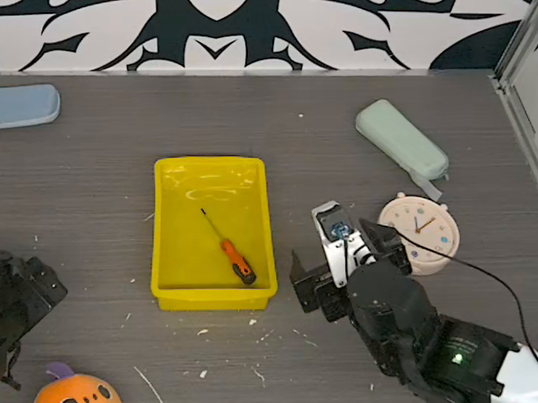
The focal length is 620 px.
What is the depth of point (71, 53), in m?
1.245
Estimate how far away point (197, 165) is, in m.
1.038
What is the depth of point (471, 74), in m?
1.263
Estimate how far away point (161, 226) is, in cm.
93.4
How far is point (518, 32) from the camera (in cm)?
119.7
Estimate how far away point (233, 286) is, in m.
0.937
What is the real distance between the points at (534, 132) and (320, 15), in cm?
48.2
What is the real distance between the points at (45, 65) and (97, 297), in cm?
53.2
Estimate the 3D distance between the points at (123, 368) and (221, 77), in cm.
63.0
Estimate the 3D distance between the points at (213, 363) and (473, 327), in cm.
39.6
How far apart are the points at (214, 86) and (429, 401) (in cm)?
78.1
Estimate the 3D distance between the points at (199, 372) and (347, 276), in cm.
34.9
